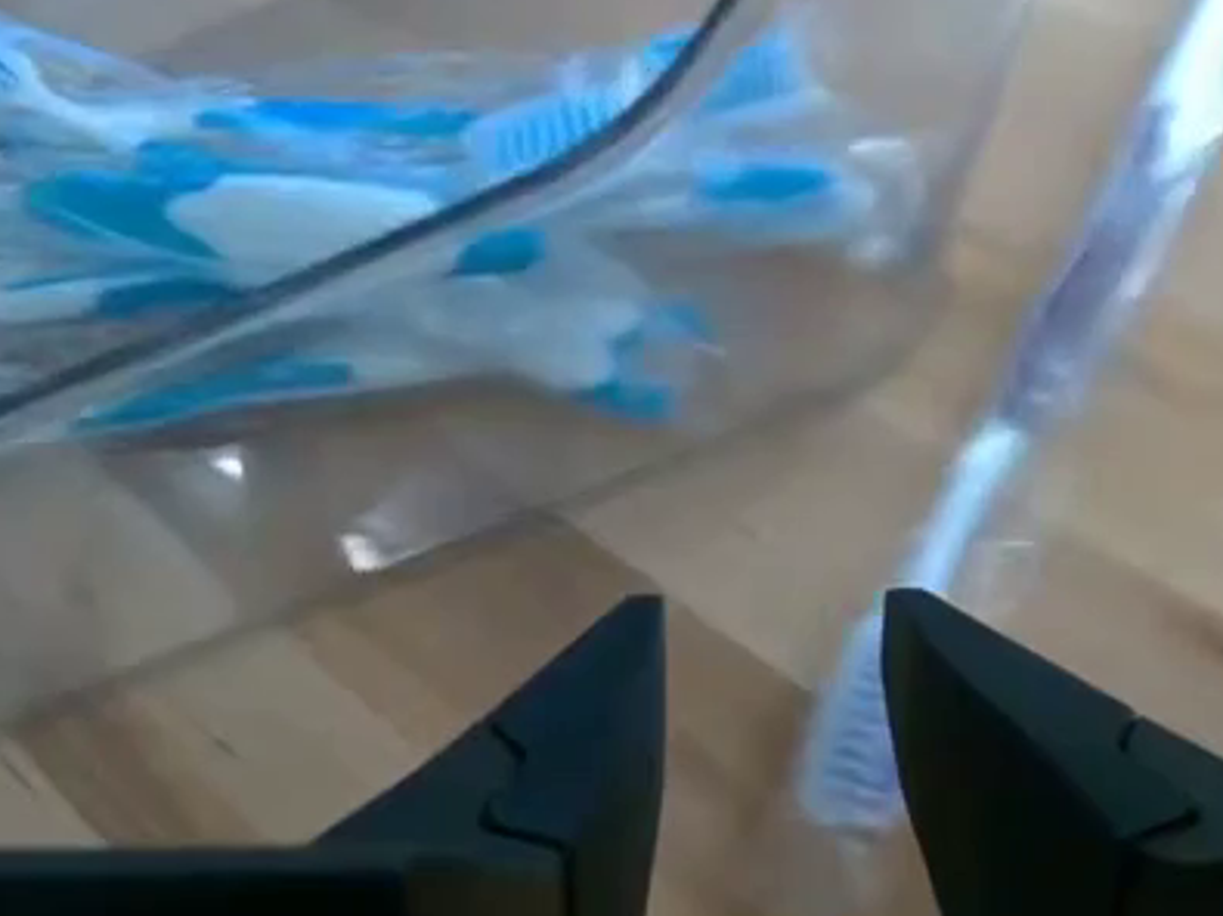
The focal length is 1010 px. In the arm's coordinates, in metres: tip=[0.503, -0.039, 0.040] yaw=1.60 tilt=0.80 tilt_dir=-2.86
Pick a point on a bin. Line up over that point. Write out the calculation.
Bin: at (246, 456)
Spot straight below the gripper: (840, 692)
Gap right in the picture ≈ -0.103 m
Gap up in the picture ≈ 0.044 m
Picture right, in the arm's axes = (cos(yaw), sin(yaw)) = (cos(1.60), sin(1.60)) = (-0.029, 1.000)
Picture up, in the arm's axes = (-sin(yaw), cos(yaw)) = (-1.000, -0.029)
Move = gap right × picture right + gap up × picture up = -0.103 × (-0.029, 1.000) + 0.044 × (-1.000, -0.029) = (-0.041, -0.104) m
Target = tip + move = (0.503, -0.039) + (-0.041, -0.104) = (0.462, -0.143) m
Length of the move = √((-0.041)² + (-0.104)²) = 0.112 m
Lined up already (within 0.02 m)? 0.112 ≥ 0.02, so no
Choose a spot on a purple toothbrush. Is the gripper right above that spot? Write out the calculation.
Purple toothbrush: at (1094, 317)
Spot straight below the gripper: (840, 692)
Gap right in the picture ≈ 0.044 m
Gap up in the picture ≈ 0.059 m
Picture right, in the arm's axes = (cos(yaw), sin(yaw)) = (cos(1.60), sin(1.60)) = (-0.029, 1.000)
Picture up, in the arm's axes = (-sin(yaw), cos(yaw)) = (-1.000, -0.029)
Move = gap right × picture right + gap up × picture up = 0.044 × (-0.029, 1.000) + 0.059 × (-1.000, -0.029) = (-0.060, 0.042) m
Target = tip + move = (0.503, -0.039) + (-0.060, 0.042) = (0.443, 0.003) m
Length of the move = √((-0.060)² + 0.042²) = 0.073 m
Lined up (within 0.02 m)? 0.073 ≥ 0.02, so no
